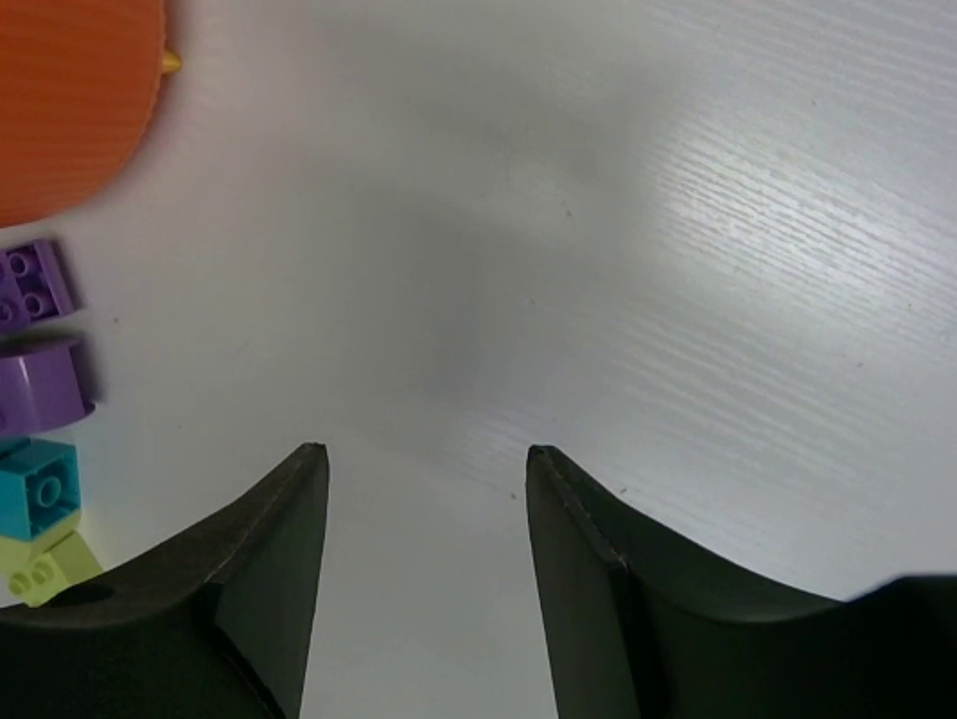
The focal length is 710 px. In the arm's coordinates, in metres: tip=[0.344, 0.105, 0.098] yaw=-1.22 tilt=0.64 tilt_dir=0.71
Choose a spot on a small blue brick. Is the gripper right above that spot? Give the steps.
Small blue brick: at (33, 484)
Going straight down, the gripper lands at: (506, 339)
Gap right in the picture ≈ -0.197 m
Gap up in the picture ≈ -0.069 m
Picture right, in the arm's axes = (cos(yaw), sin(yaw)) = (cos(-1.22), sin(-1.22)) = (0.344, -0.939)
Picture up, in the arm's axes = (-sin(yaw), cos(yaw)) = (0.939, 0.344)
Move = gap right × picture right + gap up × picture up = -0.197 × (0.344, -0.939) + (-0.069) × (0.939, 0.344) = (-0.133, 0.161) m
New position = tip + move = (0.344, 0.105) + (-0.133, 0.161) = (0.211, 0.266) m
Length of the move = √((-0.133)² + 0.161²) = 0.209 m
Lined up (within 0.02 m)? 0.209 ≥ 0.02, so no
